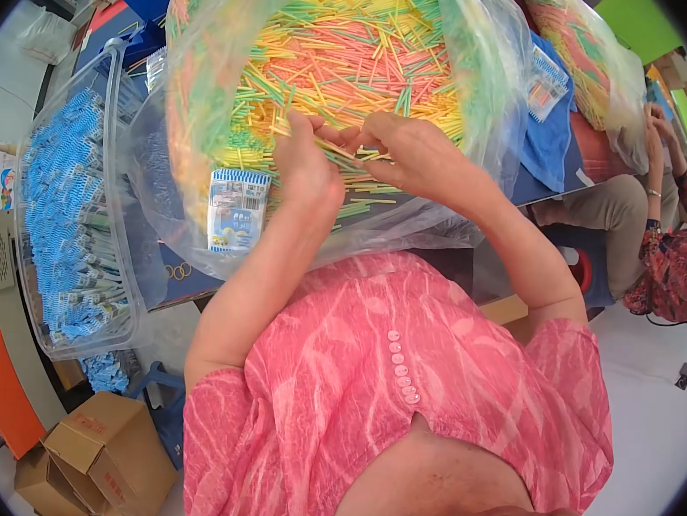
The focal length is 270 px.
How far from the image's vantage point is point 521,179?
397 mm

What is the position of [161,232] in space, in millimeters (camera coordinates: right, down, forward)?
(-238, -34, 291)

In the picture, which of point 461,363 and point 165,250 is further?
point 165,250

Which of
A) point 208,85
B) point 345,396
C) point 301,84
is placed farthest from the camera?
point 301,84

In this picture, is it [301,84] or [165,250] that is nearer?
[301,84]

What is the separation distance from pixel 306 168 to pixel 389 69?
229 mm

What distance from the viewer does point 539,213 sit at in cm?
77.2

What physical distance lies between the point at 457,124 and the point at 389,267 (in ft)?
0.773

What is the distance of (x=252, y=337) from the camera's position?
25.0cm

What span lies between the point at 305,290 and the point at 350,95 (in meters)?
0.269

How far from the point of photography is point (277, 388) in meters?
0.182

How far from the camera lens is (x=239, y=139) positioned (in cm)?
30.5

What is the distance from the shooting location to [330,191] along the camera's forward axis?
253mm

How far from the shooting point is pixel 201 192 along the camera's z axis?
31.4 cm

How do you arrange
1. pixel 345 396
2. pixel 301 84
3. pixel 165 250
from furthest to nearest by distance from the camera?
pixel 165 250
pixel 301 84
pixel 345 396

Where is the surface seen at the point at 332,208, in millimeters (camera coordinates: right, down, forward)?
(-11, -48, 259)

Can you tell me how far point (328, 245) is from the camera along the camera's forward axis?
0.325 meters

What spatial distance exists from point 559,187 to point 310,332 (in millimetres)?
517

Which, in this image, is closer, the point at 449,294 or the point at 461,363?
the point at 461,363

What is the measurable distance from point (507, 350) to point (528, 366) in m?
0.029

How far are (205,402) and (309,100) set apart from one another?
37.3 centimetres

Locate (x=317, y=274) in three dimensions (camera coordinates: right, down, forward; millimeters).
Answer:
(-31, 20, 323)

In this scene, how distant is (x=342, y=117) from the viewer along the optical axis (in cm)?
33.3
